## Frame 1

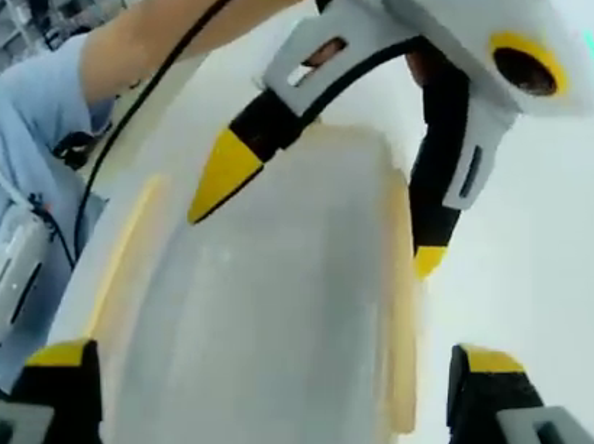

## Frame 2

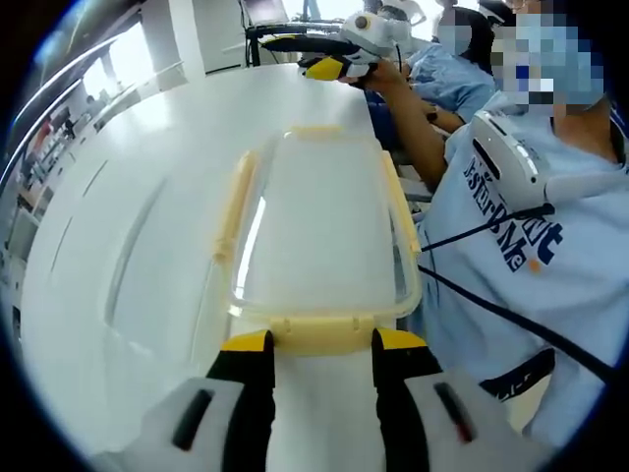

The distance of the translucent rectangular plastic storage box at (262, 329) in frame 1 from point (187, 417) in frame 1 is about three inches.
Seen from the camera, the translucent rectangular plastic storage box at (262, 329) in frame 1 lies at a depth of seven inches.
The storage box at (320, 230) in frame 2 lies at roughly six inches from the camera.
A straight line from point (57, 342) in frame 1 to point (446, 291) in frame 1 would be twelve inches long.
